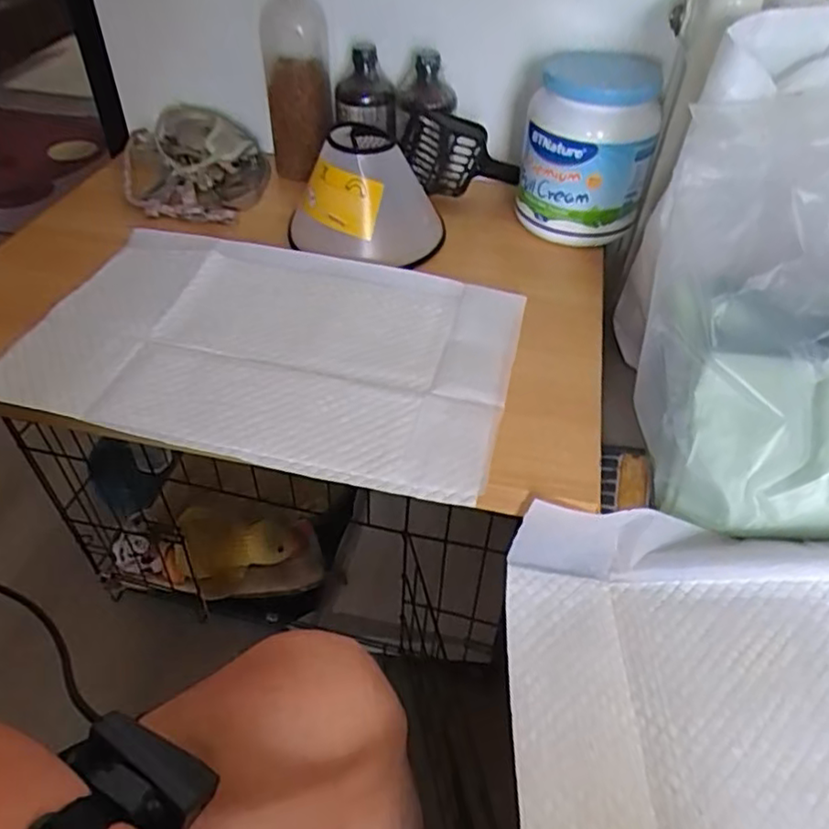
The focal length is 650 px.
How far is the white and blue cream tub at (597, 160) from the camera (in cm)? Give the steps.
Edges: (588, 51), (588, 246)
Real size ≈ 22.2 cm
Size in pixels = 246 - 51 = 195 px
Distance = focal length · real size / size in pixels = 650 · 22.2 / 195 = 74.0 cm
